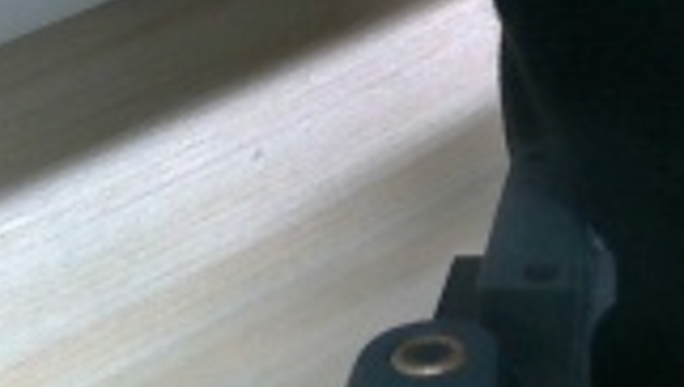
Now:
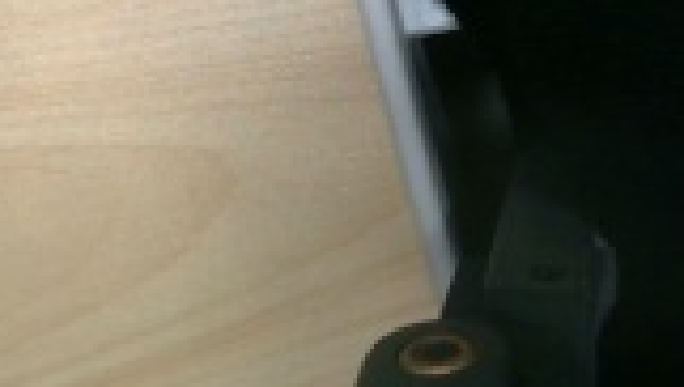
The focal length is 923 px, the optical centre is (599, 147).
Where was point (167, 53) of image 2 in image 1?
out of view
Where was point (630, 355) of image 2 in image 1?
moved
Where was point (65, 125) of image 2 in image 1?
out of view
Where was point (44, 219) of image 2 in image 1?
out of view
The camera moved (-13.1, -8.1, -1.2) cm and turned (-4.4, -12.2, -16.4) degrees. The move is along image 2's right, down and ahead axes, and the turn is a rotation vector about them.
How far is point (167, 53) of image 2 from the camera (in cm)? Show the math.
Same point in image 1: out of view, so can't triangulate
Depth ~ 15.9 cm
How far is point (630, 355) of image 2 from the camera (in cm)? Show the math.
Same point in image 1: it moved, so can't triangulate
Depth ~ 8.7 cm
